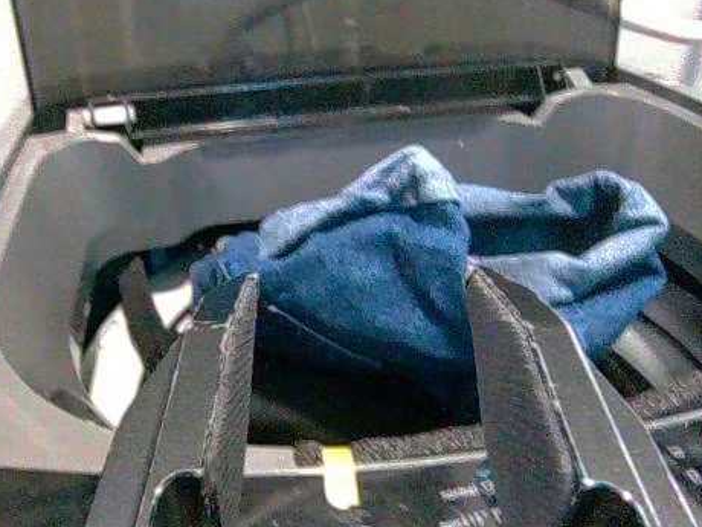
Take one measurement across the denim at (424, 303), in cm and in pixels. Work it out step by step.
True span ≈ 9.4 cm
Edge pixels: (414, 381), (442, 165)
Span in the image = √((442 − 414)² + (381 − 165)²) = 218 px
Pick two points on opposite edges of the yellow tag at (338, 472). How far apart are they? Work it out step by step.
True span ≈ 1.8 cm
Edge pixels: (336, 446), (343, 508)
Span in the image = √((343 − 336)² + (508 − 446)²) = 62 px
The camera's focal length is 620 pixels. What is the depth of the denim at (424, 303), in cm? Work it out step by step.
Depth = focal length × true span ÷ span in the image = 620 × 9.4 ÷ 218 = 26.7 cm
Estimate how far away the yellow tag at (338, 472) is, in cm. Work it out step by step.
Depth = focal length × true span ÷ span in the image = 620 × 1.8 ÷ 62 = 18.0 cm
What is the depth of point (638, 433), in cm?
6.9
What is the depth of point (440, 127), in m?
0.442
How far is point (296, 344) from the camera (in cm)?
29.2
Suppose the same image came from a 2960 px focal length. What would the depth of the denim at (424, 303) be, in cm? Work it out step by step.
Depth = focal length × true span ÷ span in the image = 2960 × 9.4 ÷ 218 = 127.6 cm
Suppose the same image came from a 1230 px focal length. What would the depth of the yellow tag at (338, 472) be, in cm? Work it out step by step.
Depth = focal length × true span ÷ span in the image = 1230 × 1.8 ÷ 62 = 35.7 cm
